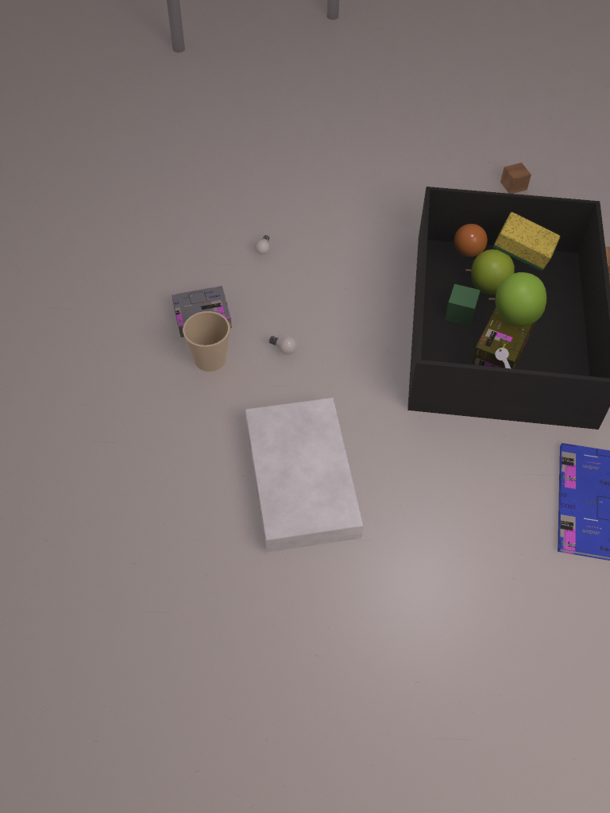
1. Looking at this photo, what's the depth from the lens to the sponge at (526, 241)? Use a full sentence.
The camera is separated from the sponge at (526, 241) by 1.45 m.
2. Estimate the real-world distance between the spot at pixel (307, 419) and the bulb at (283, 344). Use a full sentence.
The bulb at (283, 344) lies at a distance from the spot at pixel (307, 419) of about 0.16 m.
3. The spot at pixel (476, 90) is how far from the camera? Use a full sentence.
The camera is separated from the spot at pixel (476, 90) by 1.88 m.
